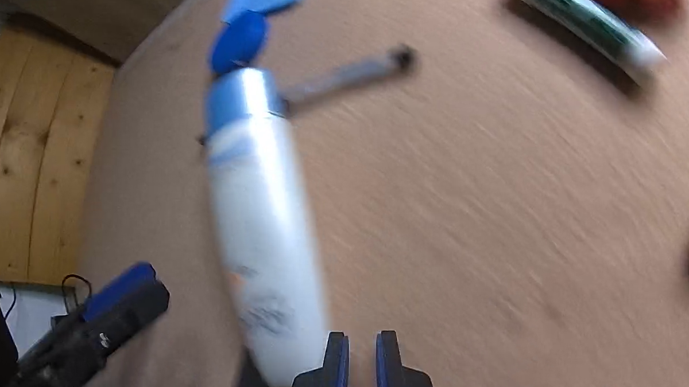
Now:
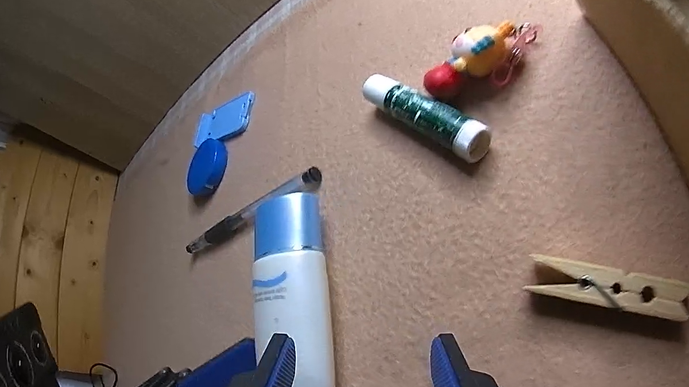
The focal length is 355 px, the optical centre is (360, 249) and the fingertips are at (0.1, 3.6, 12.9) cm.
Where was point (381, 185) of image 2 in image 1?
[511, 82]
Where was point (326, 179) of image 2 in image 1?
[427, 63]
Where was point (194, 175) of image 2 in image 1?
[218, 51]
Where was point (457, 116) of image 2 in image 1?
[623, 26]
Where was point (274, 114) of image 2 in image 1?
out of view
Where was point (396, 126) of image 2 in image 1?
[533, 20]
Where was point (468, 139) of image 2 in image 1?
[641, 55]
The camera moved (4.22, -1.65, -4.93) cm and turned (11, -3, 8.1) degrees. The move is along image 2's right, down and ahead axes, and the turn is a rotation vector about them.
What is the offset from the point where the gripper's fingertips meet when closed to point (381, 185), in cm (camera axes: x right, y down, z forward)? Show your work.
Match in image 1: (511, 82)
Lens distortion: too large to triangulate
Estimated depth ~ 16.6 cm
Right of the camera = (x - centre x) * depth / focal length = (381 - 360) * 16.6 / 355 = 1.0 cm
Down from the camera = (y - centre y) * depth / focal length = (185 - 249) * 16.6 / 355 = -3.0 cm
From the fingertips = (right, down, depth) - fingertips = (1.0, -3.0, 16.6) - (0.1, 3.6, 12.9) = (0.9, -6.6, 3.7) cm
Between the fingers? no
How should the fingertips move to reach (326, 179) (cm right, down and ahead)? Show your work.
Match in image 1: (427, 63)
Lens distortion: large, but it mostly cancels out here
Corrected for the turn = (427, 63) rotated by (-11, 3, -8.1) degrees = (420, 133)
Shift in x = 420 - 326 = 94 px
Pixels from centre = 420 - 360 = 60 px
Depth = (focal length * move right - pixels from centre * move ahead) / shift = (355 * 4.22 - 60 * (-4.93)) / 94 = (1498.1 - (-295.8)) / 94 = 1793.9 / 94 = 19.1 cm
Right of the camera = (x - centre x) * depth / focal length = (326 - 360) * 19.1 / 355 = -1.8 cm
Down from the camera = (y - centre y) * depth / focal length = (179 - 249) * 19.1 / 355 = -3.8 cm
From the fingertips = (right, down, depth) - fingertips = (-1.8, -3.8, 19.1) - (0.1, 3.6, 12.9) = (-1.9, -7.4, 6.2) cm
Between the fingers? no
